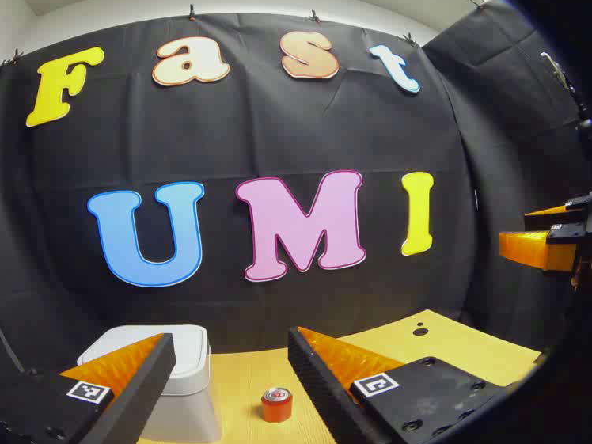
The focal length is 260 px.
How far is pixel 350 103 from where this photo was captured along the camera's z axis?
71.8 cm

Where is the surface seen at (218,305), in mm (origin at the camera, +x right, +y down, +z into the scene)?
(-204, 273, 656)

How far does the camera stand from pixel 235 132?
0.63m

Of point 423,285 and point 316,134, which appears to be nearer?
point 316,134

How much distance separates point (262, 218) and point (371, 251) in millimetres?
359

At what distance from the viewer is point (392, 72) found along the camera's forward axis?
76.8 cm

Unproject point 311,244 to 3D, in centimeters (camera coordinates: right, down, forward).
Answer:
(4.4, 6.9, 70.3)

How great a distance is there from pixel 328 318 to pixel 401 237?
371 mm

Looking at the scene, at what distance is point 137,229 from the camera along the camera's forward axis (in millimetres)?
567

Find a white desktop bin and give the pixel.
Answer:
[184,388]

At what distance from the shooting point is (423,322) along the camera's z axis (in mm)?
818

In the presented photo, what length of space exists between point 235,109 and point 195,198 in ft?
1.00

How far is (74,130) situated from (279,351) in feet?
3.42

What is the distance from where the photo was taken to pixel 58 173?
47.3 cm

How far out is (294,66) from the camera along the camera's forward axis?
671 mm

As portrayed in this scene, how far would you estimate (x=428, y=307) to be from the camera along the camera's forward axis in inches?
34.81

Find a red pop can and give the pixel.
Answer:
(275, 404)

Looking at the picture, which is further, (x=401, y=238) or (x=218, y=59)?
(x=401, y=238)

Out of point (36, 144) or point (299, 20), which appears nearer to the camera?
point (36, 144)
